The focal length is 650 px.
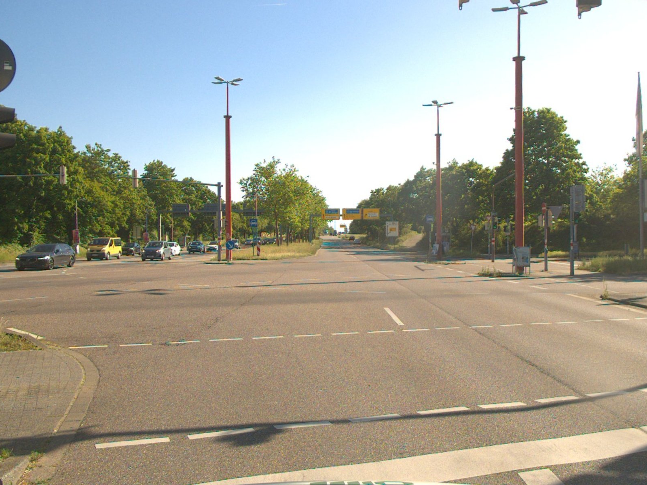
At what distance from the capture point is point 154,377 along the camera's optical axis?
7.60 meters

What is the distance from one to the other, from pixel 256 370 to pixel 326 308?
23.1ft

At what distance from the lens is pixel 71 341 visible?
10.4 m

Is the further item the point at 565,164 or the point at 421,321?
the point at 565,164

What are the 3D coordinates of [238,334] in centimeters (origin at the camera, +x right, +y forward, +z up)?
(-144, 1106, -148)

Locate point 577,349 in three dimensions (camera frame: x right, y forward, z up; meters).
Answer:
(3.77, 9.67, -1.51)

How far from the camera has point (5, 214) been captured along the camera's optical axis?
61.9 metres

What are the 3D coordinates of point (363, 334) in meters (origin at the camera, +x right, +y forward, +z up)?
(0.68, 11.06, -1.49)

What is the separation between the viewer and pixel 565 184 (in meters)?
62.4

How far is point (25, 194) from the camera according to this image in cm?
6183

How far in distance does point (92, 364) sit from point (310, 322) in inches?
192

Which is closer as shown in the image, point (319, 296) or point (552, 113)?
point (319, 296)

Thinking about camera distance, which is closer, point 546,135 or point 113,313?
point 113,313

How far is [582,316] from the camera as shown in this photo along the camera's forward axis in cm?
1389

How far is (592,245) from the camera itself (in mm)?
65117

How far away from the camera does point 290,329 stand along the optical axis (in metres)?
11.7

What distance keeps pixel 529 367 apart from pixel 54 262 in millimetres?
34438

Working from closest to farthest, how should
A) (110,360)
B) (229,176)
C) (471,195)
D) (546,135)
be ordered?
(110,360)
(229,176)
(546,135)
(471,195)

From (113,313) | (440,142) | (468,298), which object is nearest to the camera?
(113,313)

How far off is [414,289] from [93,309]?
10.2 m

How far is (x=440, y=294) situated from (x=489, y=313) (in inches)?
191

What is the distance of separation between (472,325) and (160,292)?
420 inches

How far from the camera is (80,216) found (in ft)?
243
